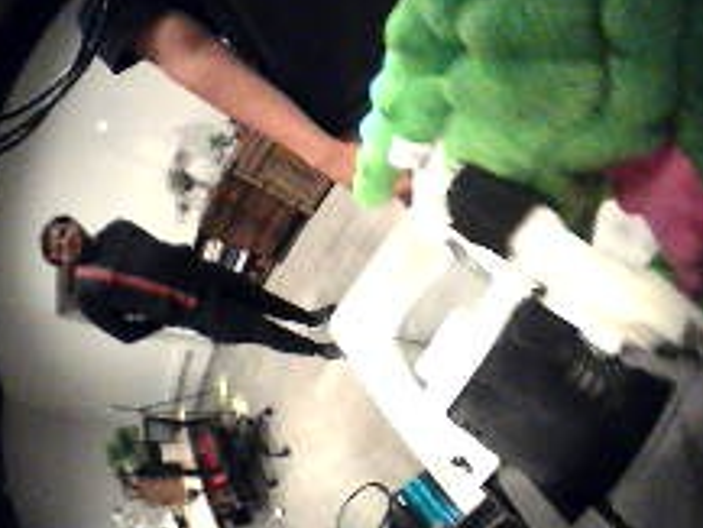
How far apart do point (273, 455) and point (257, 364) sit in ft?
2.888

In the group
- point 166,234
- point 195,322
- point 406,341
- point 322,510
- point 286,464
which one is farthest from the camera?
point 166,234

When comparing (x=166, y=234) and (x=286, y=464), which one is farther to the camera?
(x=166, y=234)

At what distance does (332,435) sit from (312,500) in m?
0.641

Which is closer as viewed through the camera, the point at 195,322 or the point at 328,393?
the point at 195,322

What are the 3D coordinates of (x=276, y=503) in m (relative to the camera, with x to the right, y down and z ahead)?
(-0.767, 2.100, 1.545)

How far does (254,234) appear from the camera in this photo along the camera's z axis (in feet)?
7.329

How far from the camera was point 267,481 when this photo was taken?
167.6cm

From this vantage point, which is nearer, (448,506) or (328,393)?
(448,506)

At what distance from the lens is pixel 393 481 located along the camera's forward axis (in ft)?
3.322

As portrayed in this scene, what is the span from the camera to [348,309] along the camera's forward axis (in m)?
0.510

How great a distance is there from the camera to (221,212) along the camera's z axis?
199.4 centimetres

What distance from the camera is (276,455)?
1.616 metres

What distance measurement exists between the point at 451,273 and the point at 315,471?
1.888m

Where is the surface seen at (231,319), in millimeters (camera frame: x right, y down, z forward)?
(-562, 242, 1078)

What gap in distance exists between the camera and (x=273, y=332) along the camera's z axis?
1.227 metres

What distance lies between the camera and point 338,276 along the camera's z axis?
1805mm

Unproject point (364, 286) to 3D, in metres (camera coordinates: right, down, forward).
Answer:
(0.025, 0.046, 0.498)

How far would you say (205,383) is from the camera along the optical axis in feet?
10.224

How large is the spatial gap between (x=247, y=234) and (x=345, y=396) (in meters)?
1.623

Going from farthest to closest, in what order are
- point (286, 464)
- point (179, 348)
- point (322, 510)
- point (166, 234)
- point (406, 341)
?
point (179, 348)
point (166, 234)
point (286, 464)
point (322, 510)
point (406, 341)

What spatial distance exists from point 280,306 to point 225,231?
40.56 inches

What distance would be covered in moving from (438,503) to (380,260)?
498mm
